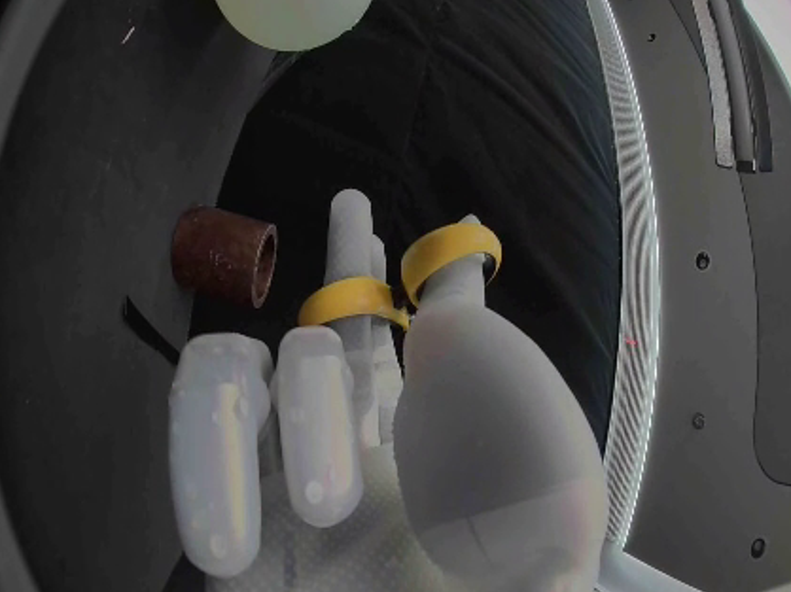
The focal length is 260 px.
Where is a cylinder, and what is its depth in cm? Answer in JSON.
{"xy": [216, 254], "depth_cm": 21.8}
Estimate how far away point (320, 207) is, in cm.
60.3
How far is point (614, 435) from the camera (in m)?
1.14
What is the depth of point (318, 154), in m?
0.59
